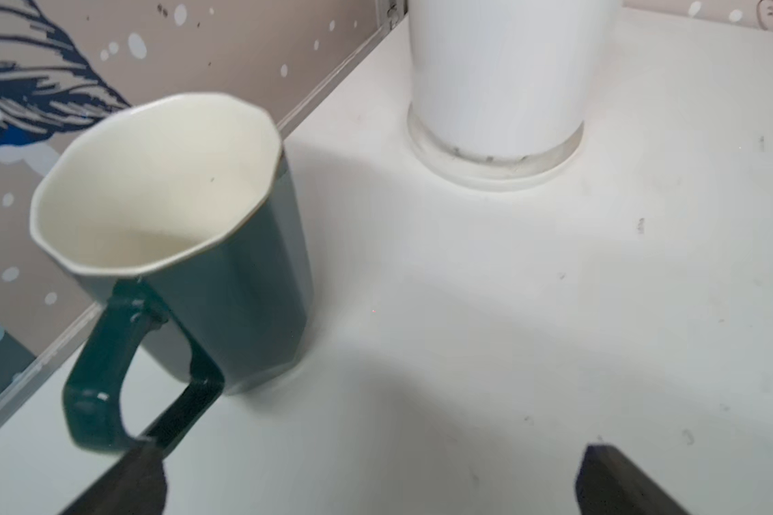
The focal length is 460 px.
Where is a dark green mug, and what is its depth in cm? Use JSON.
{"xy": [151, 162], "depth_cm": 18.9}
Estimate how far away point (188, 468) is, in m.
0.198
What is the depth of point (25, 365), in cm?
28.1
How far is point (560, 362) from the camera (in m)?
0.217
